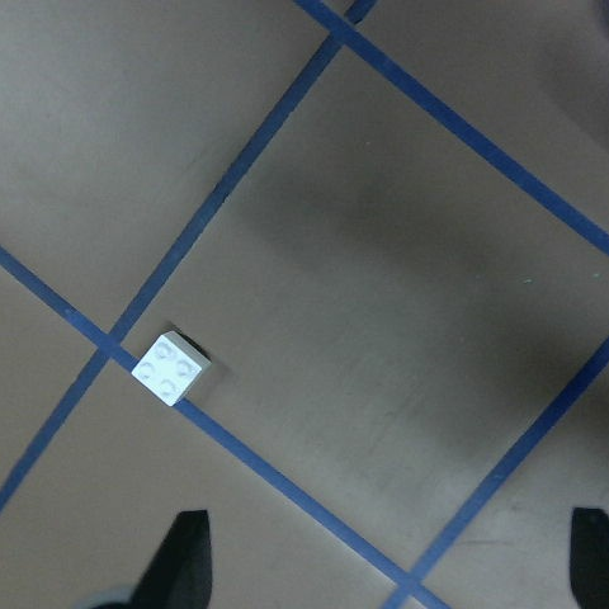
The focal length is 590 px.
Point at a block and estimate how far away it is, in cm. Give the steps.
Pixel: (173, 364)
Opposite edges: (151, 389), (191, 344)
Size in the image = sqrt((191 - 151)^2 + (389 - 344)^2) = 60 px
Physical size: about 3.6 cm
Distance = focal length * physical size / size in the image = 590 * 3.6 / 60 = 35.4 cm
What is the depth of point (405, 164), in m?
0.348
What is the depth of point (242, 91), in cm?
35.3
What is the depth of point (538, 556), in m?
0.361
